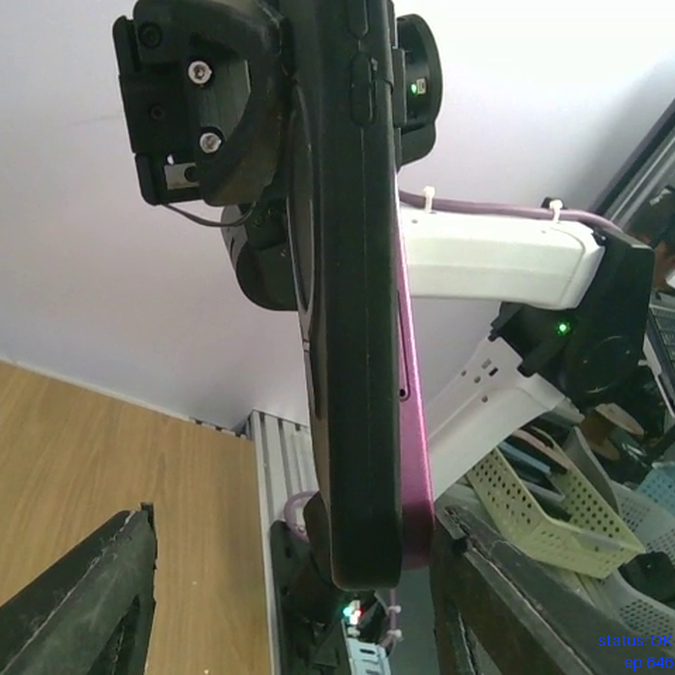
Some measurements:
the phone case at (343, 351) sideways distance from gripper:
0.009 metres to the right
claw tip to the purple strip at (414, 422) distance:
0.030 metres
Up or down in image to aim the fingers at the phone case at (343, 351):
Up
